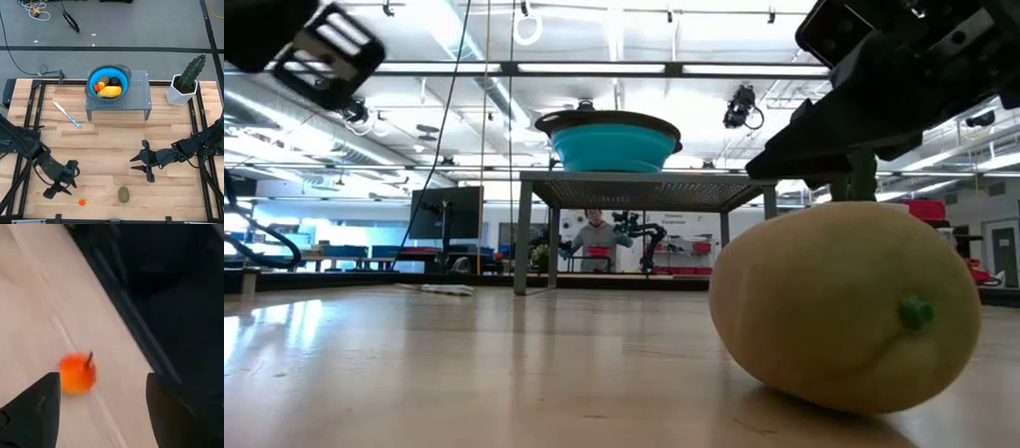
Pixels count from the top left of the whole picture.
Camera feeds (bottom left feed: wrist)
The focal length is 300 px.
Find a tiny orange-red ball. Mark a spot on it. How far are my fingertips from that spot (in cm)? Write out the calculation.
Where the fingertips would meet: at (105, 388), depth ≈ 11.0 cm
Tiny orange-red ball: at (77, 372), depth ≈ 21.9 cm
Forward = object depth - fingertip depth = 21.9 - 11.0 = 10.9 cm
Right of the fingertips ≈ -1.1 cm
Down from the fingertips ≈ 0.8 cm
Total distance = √(forward² + right² + down²) = √(10.9² + (-1.1)² + 0.8²) = 11.0 cm
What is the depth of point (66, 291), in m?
0.27
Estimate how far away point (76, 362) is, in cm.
22.4
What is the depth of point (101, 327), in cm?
26.3
